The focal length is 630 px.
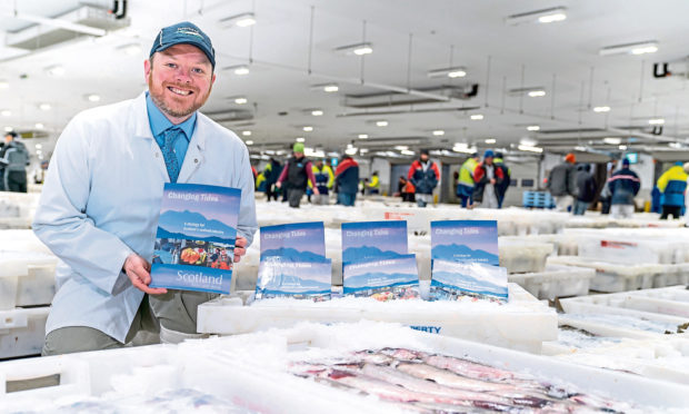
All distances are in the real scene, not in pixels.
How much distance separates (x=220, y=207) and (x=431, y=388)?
2.45 feet

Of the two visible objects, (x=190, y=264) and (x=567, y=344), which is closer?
(x=190, y=264)

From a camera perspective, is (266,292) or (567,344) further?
(567,344)

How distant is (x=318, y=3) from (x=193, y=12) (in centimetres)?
185

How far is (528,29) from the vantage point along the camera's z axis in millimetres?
9648

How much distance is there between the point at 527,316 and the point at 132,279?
3.41 ft

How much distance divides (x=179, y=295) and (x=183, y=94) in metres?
0.58

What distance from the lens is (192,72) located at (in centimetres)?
179

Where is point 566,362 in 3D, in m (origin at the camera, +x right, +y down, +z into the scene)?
(0.44, 0.31, 1.23)

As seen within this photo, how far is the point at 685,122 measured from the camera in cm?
1938

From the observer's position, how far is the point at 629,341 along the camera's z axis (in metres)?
2.13

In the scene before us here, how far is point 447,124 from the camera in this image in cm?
2197

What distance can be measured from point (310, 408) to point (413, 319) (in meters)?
0.75

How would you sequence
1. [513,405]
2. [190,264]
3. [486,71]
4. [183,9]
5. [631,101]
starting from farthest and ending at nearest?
[631,101] > [486,71] > [183,9] > [190,264] > [513,405]

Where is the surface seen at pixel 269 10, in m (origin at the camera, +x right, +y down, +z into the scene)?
(-1.09, -2.86, 9.12)

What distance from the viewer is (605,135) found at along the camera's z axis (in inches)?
905

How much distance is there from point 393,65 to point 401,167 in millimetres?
26770

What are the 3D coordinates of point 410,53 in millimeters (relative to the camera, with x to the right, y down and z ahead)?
(1234, -2851, 11664)

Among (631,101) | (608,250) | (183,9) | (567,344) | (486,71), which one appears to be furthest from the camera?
(631,101)

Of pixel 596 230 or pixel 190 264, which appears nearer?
pixel 190 264

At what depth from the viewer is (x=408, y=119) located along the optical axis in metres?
21.1

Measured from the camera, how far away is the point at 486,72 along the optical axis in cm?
1309

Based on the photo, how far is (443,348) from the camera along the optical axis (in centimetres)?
139
